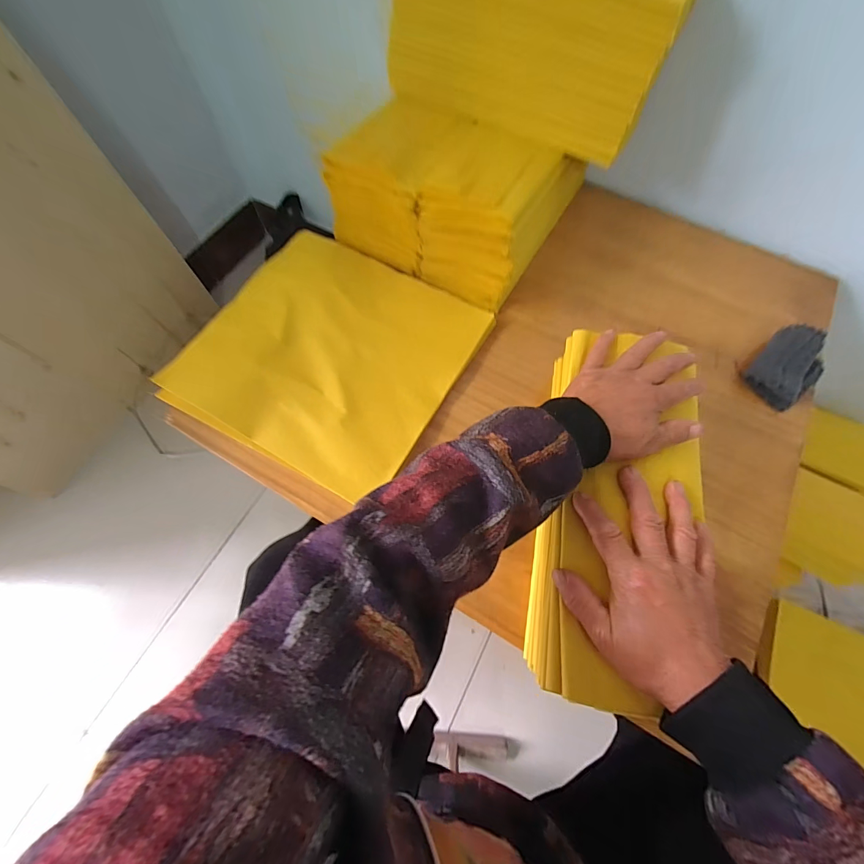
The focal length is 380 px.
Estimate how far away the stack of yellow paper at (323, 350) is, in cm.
48.3
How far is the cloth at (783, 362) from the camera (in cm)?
47.2
